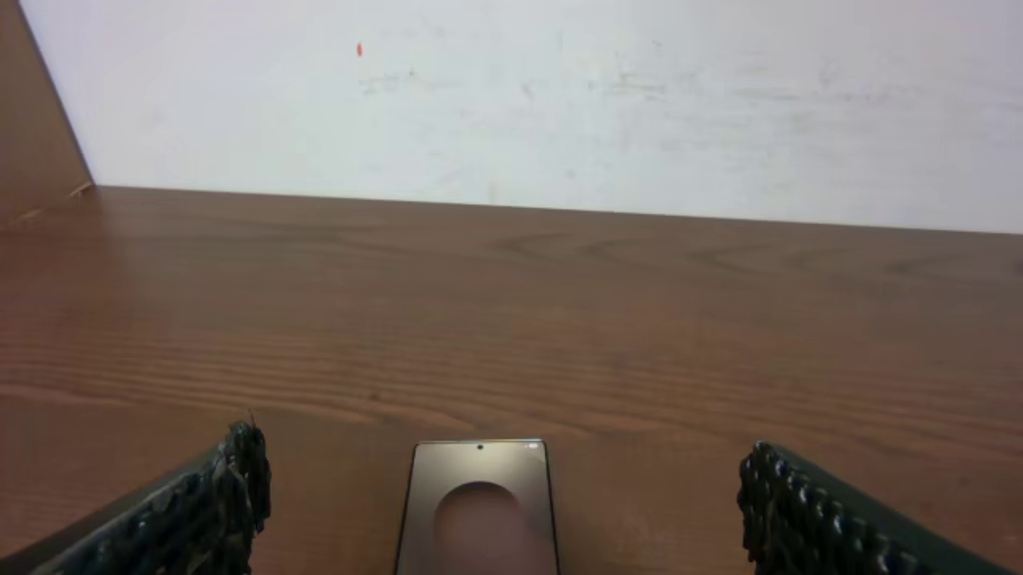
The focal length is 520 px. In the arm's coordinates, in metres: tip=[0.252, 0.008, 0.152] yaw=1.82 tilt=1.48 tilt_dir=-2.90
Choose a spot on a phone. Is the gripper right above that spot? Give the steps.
Phone: at (477, 519)
Where the gripper would land: below the image
Gap right in the image ≈ -0.012 m
Gap up in the image ≈ 0.103 m
Image right, in the arm's axes = (cos(yaw), sin(yaw)) = (cos(1.82), sin(1.82)) = (-0.247, 0.969)
Image up, in the arm's axes = (-sin(yaw), cos(yaw)) = (-0.969, -0.247)
Move = gap right × image right + gap up × image up = -0.012 × (-0.247, 0.969) + 0.103 × (-0.969, -0.247) = (-0.097, -0.037) m
Goal = tip + move = (0.252, 0.008) + (-0.097, -0.037) = (0.155, -0.029) m
Distance to move = √((-0.097)² + (-0.037)²) = 0.104 m
Lined up (within 0.02 m)? 0.104 ≥ 0.02, so no
